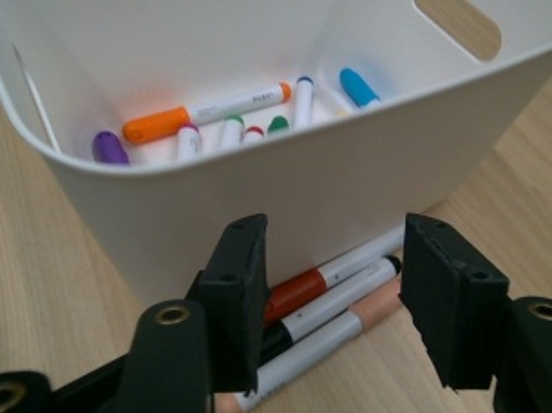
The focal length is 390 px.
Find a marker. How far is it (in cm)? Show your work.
Pixel: (156, 125)
Endpoints: (124, 135), (289, 87)
Size in the image = sqrt((289 - 124)**2 + (135 - 87)**2) = 172 px
True size ~ 13.3 cm
Depth = focal length * true size / size in the image = 390 * 13.3 / 172 = 30.2 cm
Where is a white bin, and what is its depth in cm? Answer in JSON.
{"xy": [123, 58], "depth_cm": 25.3}
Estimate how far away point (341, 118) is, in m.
0.120
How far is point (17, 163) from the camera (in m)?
0.266
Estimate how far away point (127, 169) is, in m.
0.098
